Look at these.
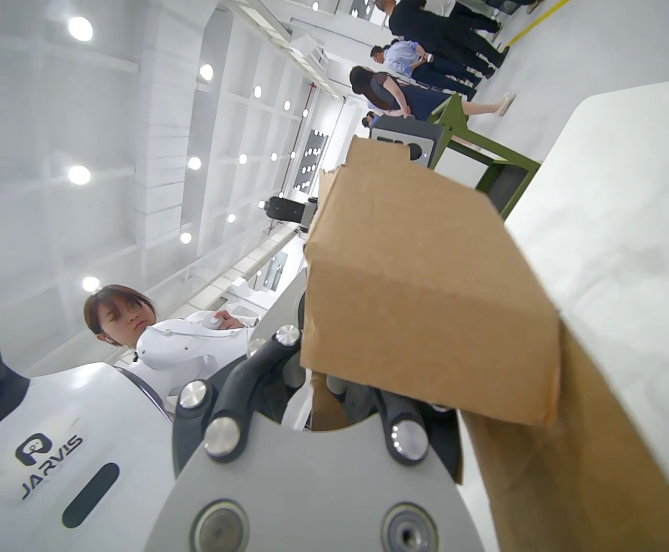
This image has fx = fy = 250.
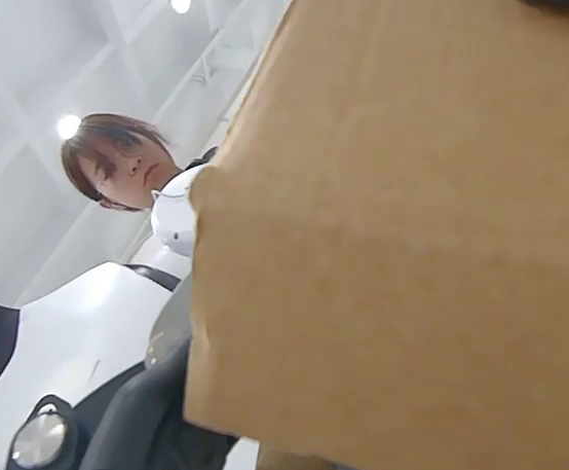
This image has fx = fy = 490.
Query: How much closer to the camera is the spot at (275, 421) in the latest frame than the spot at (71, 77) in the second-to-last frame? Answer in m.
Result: 2.38
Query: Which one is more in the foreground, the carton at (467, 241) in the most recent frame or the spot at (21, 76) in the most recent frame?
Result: carton at (467, 241) in the most recent frame
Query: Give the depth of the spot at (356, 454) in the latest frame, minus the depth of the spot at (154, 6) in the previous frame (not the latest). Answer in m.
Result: -2.63
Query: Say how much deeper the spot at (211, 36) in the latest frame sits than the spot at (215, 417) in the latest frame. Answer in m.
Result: 5.14
